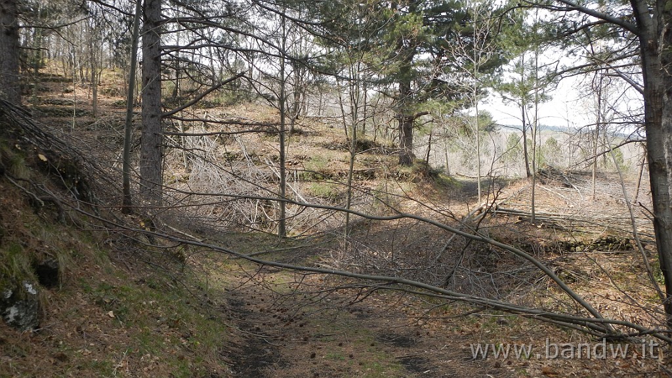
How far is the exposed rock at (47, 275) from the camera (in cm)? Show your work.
Edge pixels: (48, 259), (48, 288)
True size ≈ 30.1 cm
Size in the image = 288 − 259 = 29 px
Focal length ≈ 390 px
Depth = focal length × true size ÷ size in the image = 390 × 30.1 ÷ 29 = 404.8 cm
